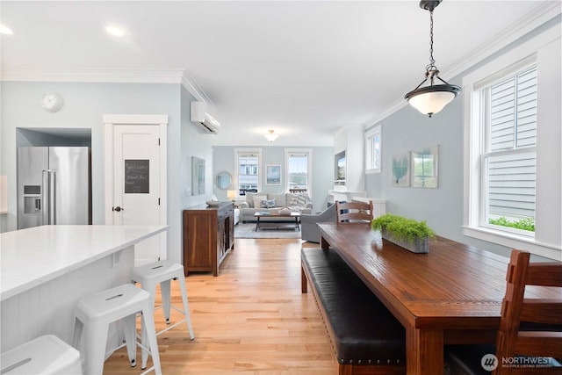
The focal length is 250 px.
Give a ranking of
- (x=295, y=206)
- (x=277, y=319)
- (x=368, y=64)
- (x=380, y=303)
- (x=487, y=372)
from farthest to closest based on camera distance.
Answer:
(x=295, y=206) → (x=368, y=64) → (x=277, y=319) → (x=380, y=303) → (x=487, y=372)

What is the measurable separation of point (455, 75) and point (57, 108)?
199 inches

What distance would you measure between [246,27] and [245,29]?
0.09 feet

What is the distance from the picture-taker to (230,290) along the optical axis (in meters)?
2.99

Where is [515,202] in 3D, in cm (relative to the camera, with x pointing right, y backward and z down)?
(228, -244, 14)

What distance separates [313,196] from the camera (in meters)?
8.90

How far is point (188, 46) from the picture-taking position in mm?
2592

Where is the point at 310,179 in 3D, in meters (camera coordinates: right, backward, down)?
(1.04, -8.88, -0.28)

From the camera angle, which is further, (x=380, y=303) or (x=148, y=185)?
(x=148, y=185)

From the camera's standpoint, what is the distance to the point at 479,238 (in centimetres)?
271

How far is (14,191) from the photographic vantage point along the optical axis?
3229 mm

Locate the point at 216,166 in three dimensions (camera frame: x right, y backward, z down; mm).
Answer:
(-2263, -8812, -739)

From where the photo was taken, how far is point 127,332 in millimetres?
1692

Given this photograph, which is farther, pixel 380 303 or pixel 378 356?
pixel 380 303

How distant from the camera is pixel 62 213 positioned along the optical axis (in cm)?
325

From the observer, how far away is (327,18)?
214 centimetres

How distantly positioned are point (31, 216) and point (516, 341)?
4679mm

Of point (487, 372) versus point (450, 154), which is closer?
point (487, 372)

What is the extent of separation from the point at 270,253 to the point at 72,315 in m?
3.24

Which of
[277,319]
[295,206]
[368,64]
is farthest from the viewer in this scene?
[295,206]

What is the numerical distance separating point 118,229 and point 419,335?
6.73 feet

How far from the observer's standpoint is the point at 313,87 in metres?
3.71

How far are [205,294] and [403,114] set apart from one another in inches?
163
